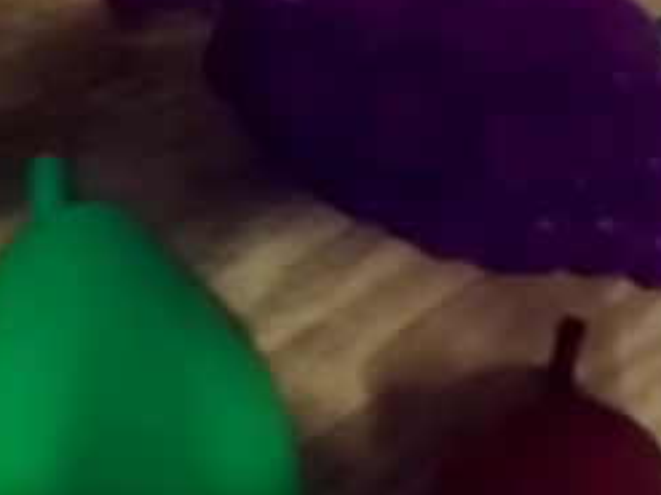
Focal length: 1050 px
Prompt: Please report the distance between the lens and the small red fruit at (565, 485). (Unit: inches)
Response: 6.4 inches

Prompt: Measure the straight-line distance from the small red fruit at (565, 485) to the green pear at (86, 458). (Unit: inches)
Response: 3.0 inches

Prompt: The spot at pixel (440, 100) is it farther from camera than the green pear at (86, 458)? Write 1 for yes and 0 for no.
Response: 1

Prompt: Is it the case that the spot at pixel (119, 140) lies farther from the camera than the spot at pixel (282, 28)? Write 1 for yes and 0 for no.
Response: 1

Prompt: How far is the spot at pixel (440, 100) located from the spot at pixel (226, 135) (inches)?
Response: 2.1 inches

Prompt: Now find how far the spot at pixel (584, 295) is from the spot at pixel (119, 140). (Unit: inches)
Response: 3.8 inches

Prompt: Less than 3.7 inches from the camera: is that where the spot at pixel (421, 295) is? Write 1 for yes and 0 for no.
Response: 0

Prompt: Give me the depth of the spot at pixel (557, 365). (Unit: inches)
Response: 8.0 inches

